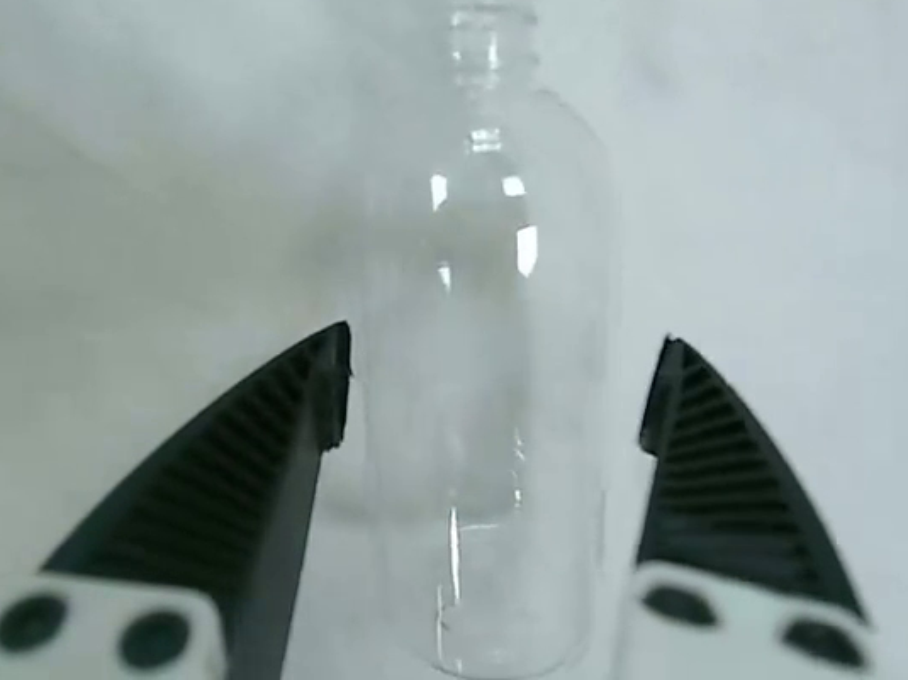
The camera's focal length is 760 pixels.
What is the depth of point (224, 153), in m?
0.143
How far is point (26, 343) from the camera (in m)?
0.148
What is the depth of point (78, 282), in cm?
14.7
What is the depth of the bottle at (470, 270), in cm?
15.6
